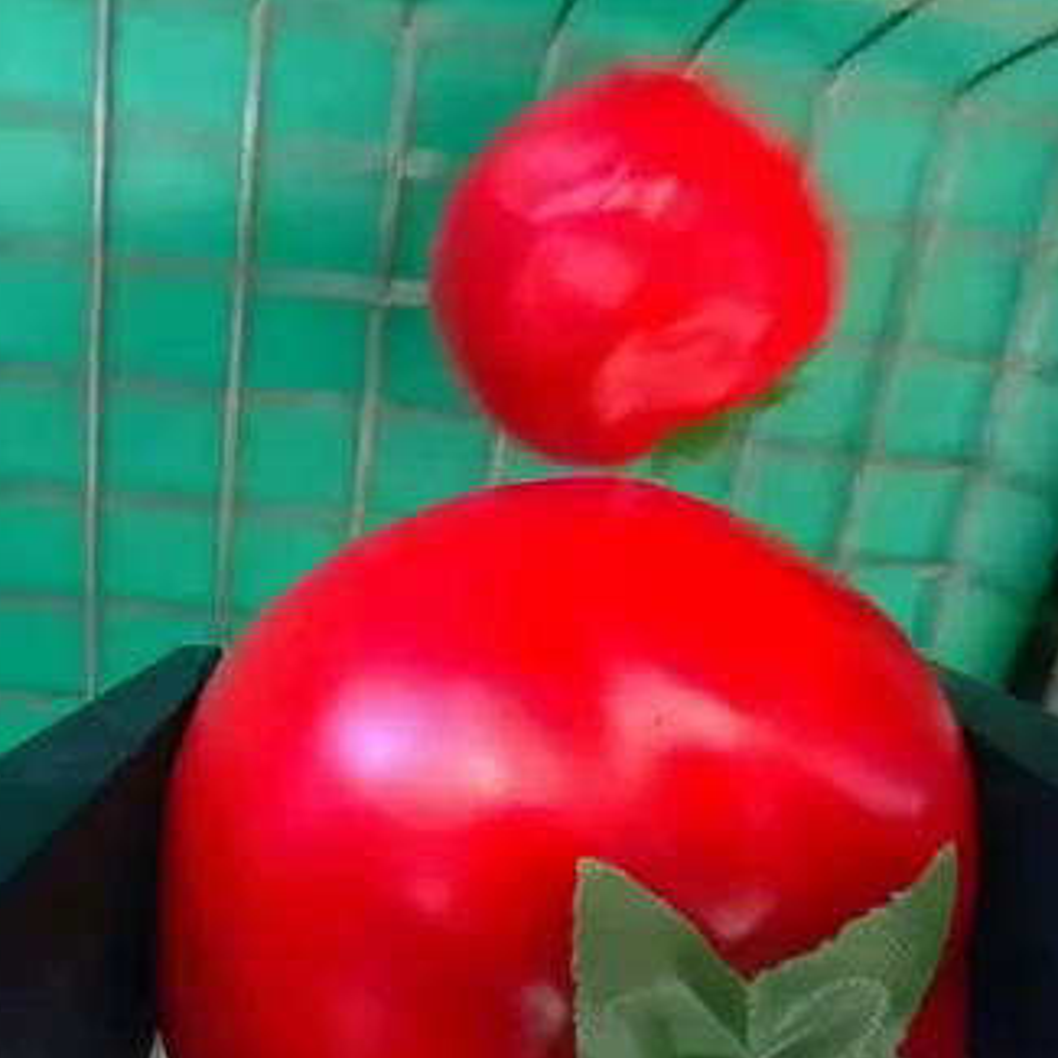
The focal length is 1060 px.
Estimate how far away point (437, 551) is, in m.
0.082
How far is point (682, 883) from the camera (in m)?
0.068
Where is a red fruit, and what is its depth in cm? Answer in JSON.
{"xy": [568, 678], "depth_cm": 7.2}
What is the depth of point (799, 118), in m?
0.226
